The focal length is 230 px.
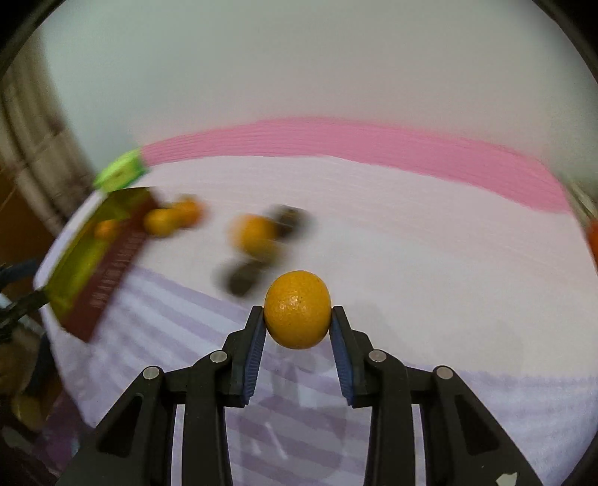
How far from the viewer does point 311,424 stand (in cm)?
14.4

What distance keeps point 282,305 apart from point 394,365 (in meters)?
0.060

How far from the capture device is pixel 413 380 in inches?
2.63

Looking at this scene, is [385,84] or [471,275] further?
[385,84]

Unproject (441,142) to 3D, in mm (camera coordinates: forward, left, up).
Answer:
(348, -283, 223)

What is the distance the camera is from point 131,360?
19.1cm

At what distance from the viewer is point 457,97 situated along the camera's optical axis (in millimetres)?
291

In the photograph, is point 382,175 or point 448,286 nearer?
point 448,286

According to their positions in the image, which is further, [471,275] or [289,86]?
[289,86]

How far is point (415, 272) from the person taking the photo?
0.210 metres

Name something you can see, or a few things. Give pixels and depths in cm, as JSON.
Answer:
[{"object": "orange fruit", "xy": [297, 309], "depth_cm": 10.8}]

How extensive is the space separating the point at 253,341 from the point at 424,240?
219 millimetres

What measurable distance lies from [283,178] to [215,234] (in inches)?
5.32

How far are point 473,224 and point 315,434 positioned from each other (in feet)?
0.955

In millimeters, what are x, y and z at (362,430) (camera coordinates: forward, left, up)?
(135, -50, -134)

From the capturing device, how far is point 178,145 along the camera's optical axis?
555mm

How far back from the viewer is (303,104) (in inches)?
17.48

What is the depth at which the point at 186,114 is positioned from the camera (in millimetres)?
535
